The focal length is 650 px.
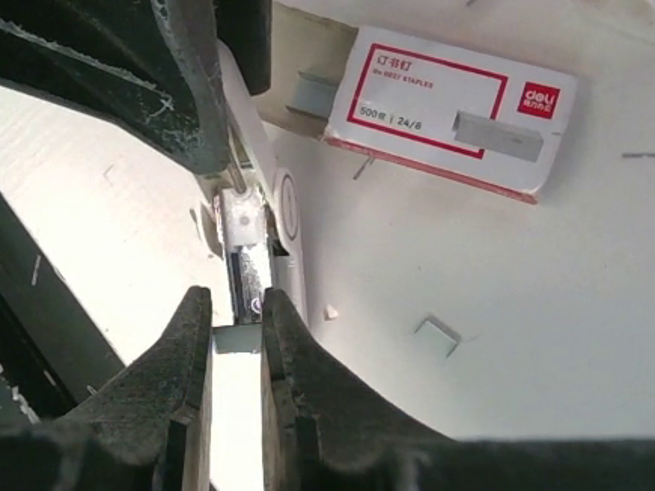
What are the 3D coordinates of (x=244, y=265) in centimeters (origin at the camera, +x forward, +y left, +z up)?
(16.5, 2.2, -0.5)

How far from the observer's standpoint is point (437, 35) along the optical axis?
0.217 m

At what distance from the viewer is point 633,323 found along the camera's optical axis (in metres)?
0.208

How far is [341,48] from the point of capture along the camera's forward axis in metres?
0.219

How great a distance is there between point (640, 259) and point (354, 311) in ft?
0.287

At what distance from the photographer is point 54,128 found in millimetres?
234

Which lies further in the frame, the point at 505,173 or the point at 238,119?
the point at 505,173

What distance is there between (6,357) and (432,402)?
0.157 meters

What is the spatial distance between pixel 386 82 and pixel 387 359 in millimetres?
89

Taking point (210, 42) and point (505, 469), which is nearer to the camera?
point (505, 469)

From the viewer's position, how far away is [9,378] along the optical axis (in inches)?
9.15

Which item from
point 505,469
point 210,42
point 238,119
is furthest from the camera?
point 238,119

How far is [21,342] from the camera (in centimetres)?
23.7

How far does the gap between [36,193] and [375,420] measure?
0.198m

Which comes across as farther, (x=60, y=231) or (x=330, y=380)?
(x=60, y=231)

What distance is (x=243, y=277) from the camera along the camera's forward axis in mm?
165

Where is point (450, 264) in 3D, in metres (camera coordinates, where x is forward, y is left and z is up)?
(0.215, -0.039, -0.006)

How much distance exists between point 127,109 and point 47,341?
13.0cm

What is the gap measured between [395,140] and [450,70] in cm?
2.7

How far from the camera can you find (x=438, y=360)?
0.215 meters

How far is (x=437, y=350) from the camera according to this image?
0.215m

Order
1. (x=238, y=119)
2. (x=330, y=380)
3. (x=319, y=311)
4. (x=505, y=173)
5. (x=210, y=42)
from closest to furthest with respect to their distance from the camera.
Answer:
(x=330, y=380) → (x=210, y=42) → (x=238, y=119) → (x=505, y=173) → (x=319, y=311)

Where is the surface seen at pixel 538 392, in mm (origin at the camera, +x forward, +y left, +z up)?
(210, -64, -45)
